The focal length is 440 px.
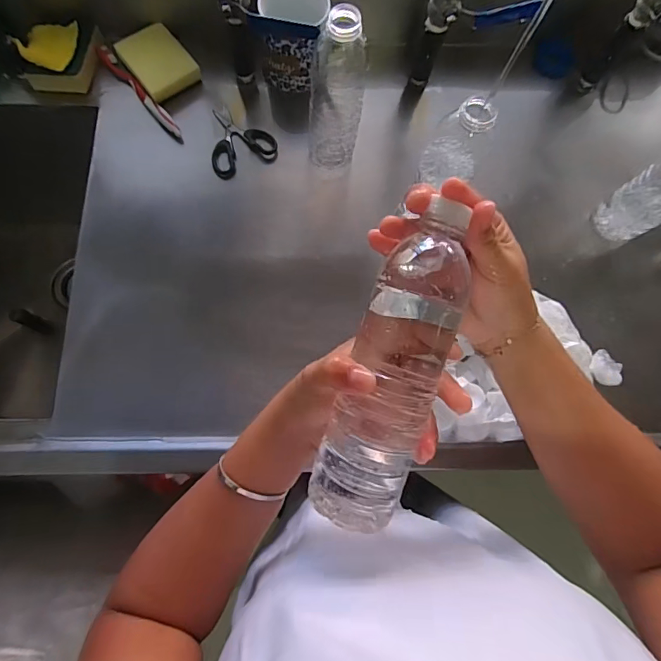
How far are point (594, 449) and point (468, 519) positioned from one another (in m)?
0.170

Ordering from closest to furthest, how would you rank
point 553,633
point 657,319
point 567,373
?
point 553,633 → point 567,373 → point 657,319

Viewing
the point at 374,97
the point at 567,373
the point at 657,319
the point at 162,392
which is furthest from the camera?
the point at 374,97

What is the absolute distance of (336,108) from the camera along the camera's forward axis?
0.557m

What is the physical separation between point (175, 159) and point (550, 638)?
608 millimetres

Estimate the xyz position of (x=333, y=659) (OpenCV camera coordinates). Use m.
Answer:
(0.000, 0.155, 0.214)

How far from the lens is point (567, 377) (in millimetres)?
329

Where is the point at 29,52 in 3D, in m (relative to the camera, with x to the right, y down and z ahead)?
(-0.406, -0.374, 0.549)

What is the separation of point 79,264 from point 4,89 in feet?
1.153

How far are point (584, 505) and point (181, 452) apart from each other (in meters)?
0.393

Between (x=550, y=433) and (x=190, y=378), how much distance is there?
1.249 ft

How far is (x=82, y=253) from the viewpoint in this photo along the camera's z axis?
0.518m

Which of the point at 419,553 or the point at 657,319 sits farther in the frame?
the point at 657,319

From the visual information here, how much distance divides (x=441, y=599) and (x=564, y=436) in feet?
0.495

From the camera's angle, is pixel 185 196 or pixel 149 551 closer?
pixel 149 551

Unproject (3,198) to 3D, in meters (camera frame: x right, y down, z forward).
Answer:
(-0.700, -0.282, 0.882)

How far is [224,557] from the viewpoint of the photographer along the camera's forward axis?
13.13 inches

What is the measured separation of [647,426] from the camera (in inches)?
21.20

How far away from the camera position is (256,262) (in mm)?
523

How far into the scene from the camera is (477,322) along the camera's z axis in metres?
0.328

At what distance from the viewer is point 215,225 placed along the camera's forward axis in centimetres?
56.1

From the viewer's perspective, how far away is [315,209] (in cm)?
62.0

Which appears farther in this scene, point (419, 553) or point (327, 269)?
point (327, 269)
